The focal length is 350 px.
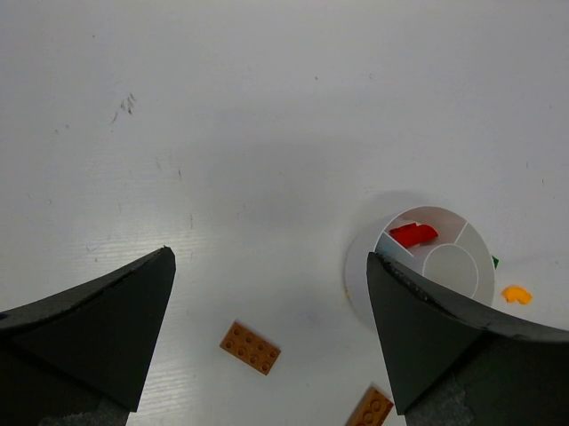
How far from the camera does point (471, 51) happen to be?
1.775ft

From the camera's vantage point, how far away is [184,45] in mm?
444

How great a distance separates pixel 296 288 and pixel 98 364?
34.1cm

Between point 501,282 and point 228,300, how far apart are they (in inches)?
14.90

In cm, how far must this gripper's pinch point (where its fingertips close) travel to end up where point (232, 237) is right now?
27.2

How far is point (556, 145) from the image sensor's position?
1.789ft

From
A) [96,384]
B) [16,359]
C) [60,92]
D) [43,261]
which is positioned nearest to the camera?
[16,359]

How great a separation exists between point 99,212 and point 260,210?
184mm

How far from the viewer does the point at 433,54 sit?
52.4 cm

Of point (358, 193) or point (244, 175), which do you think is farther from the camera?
point (358, 193)

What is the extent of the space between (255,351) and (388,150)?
0.31m

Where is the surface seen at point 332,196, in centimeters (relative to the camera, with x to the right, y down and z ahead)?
(6.3, -2.4, 45.1)

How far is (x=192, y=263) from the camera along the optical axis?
0.40 metres

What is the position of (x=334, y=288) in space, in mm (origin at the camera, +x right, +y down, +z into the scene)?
(64, 91, 432)

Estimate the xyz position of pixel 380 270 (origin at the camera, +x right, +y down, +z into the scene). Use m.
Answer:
(0.037, 0.021, 0.132)

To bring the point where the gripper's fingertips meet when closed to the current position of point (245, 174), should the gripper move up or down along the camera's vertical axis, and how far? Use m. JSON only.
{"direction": "up", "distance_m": 0.068}

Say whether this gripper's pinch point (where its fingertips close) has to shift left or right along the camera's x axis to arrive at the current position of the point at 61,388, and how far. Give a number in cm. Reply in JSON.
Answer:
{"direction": "left", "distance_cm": 4.3}

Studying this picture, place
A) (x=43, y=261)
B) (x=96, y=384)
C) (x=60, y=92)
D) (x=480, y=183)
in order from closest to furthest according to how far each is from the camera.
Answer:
(x=96, y=384) → (x=43, y=261) → (x=60, y=92) → (x=480, y=183)

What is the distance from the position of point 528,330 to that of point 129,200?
402 mm

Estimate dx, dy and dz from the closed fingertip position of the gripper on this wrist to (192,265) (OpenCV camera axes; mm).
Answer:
(-99, 41, 252)

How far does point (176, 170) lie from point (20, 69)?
0.21 m

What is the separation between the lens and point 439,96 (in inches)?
20.21

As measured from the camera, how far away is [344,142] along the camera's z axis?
1.535ft

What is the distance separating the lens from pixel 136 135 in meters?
0.41

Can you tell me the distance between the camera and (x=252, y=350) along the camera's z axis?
393 millimetres

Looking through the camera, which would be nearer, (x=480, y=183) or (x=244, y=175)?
(x=244, y=175)

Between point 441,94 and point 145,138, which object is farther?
point 441,94
